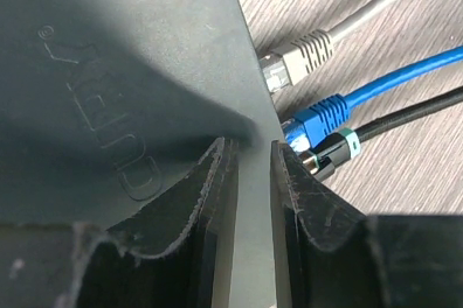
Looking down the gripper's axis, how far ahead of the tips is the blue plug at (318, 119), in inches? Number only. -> 1.0
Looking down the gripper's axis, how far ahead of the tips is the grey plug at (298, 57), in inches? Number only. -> 1.4
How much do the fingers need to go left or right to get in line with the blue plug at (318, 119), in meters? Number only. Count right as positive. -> 0.026
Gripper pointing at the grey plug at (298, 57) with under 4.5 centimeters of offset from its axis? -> Yep
